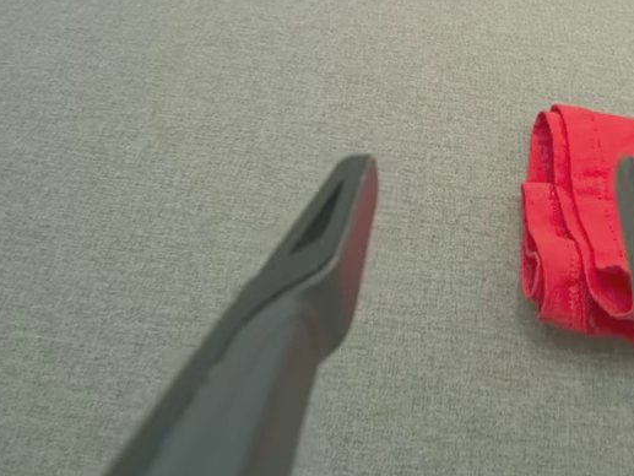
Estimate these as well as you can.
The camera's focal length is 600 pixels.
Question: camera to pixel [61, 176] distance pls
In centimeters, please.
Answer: approx. 27.7 centimeters

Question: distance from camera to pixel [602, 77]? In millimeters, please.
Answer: approx. 299 millimeters

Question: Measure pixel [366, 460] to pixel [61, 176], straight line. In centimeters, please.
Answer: approx. 16.9 centimeters

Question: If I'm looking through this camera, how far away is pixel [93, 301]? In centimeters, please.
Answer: approx. 24.6 centimeters

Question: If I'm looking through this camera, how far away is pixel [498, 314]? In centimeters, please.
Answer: approx. 22.7 centimeters

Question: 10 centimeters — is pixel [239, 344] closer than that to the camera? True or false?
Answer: true

